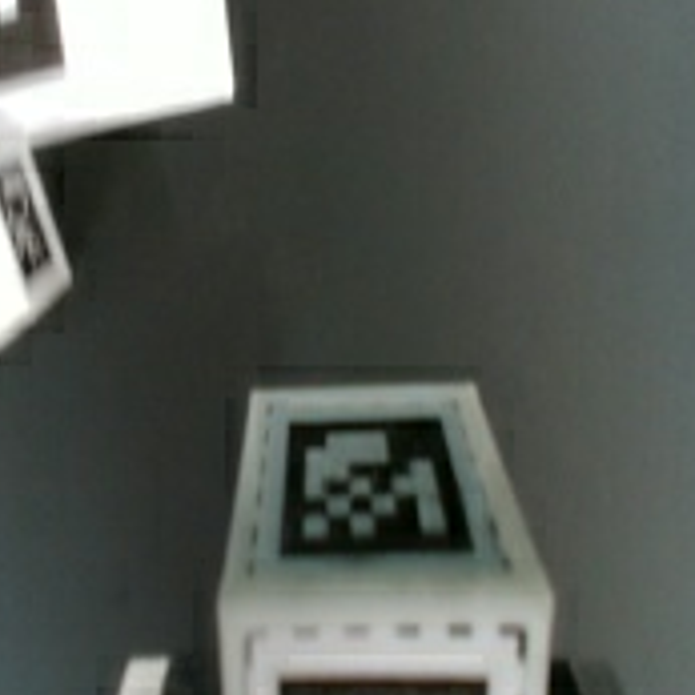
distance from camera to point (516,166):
0.207 m
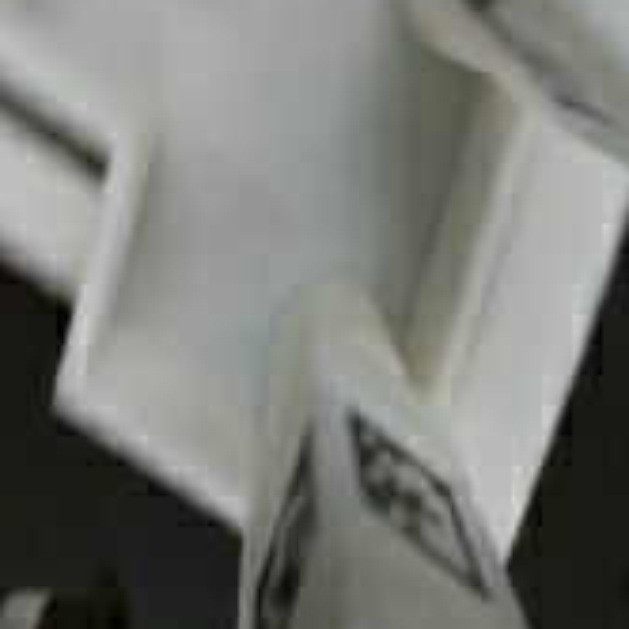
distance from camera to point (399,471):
0.094 m
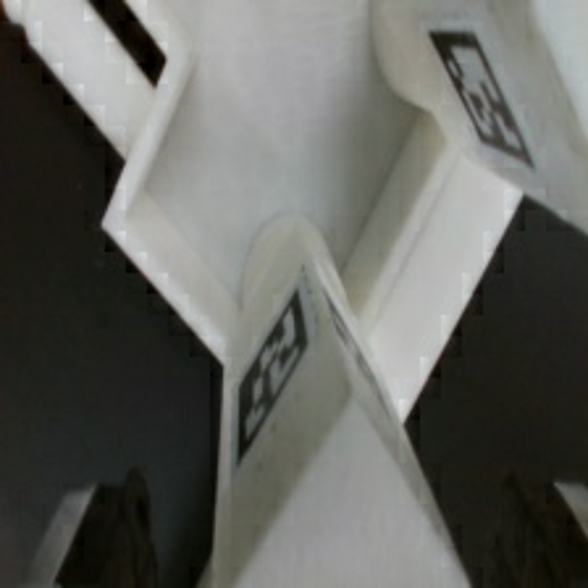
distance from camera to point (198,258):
0.143 m
